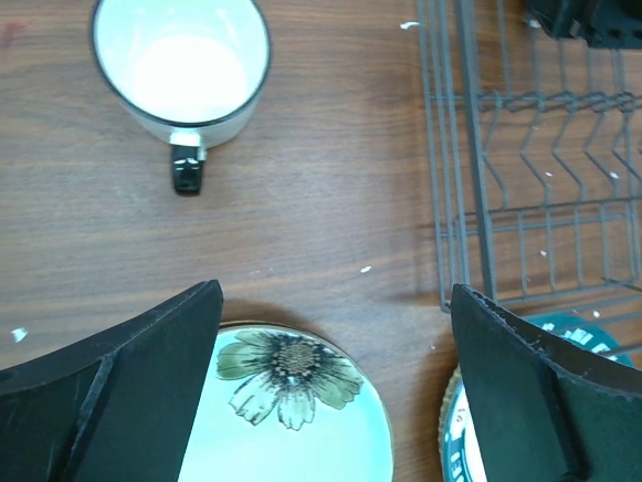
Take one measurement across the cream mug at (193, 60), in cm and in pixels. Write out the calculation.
Actual size ≈ 8.6 cm
Edge pixels: (124, 105), (262, 17)
Size in the image = √((262 - 124)² + (105 - 17)²) = 164 px
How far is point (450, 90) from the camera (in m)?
0.37
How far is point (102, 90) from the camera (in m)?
0.29
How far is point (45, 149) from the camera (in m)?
0.28
